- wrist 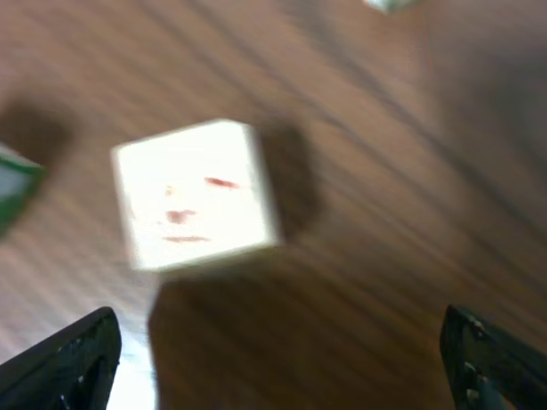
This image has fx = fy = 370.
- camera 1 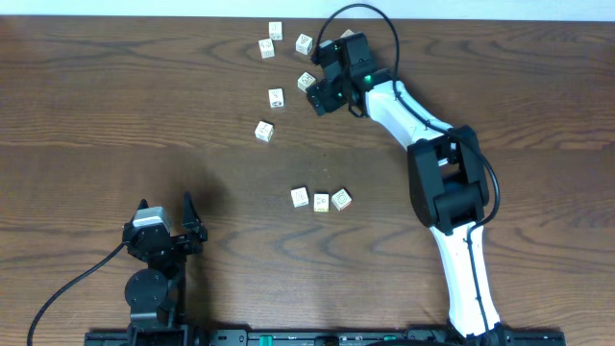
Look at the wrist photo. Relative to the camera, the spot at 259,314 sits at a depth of 10.8 cm.
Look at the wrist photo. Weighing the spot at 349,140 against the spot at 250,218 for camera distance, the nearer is the spot at 250,218.
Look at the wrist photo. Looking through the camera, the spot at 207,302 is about 11.0 cm away.
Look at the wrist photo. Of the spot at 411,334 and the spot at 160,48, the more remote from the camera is the spot at 160,48.
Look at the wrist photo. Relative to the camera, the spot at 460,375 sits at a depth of 8.6 cm.
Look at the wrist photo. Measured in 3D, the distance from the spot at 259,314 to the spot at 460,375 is 5.3 cm.
